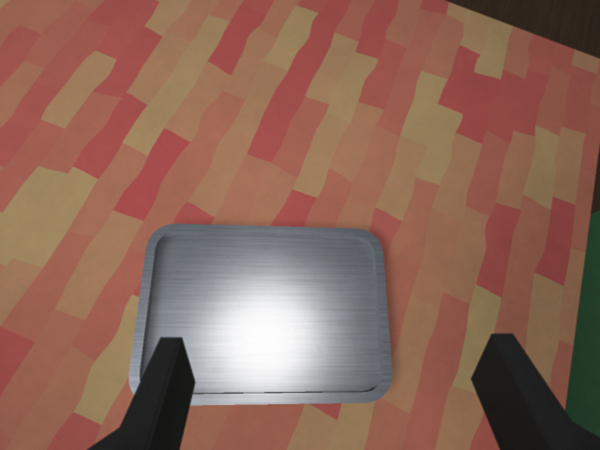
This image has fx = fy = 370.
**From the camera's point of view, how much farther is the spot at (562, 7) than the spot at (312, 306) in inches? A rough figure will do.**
42

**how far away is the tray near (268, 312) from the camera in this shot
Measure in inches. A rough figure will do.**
13

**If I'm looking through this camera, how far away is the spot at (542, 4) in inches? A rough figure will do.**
54

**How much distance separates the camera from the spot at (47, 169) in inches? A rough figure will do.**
14

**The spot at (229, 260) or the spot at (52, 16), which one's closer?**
spot at (229, 260)

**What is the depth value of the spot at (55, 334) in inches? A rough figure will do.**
12

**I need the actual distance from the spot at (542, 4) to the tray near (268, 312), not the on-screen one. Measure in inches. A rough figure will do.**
65

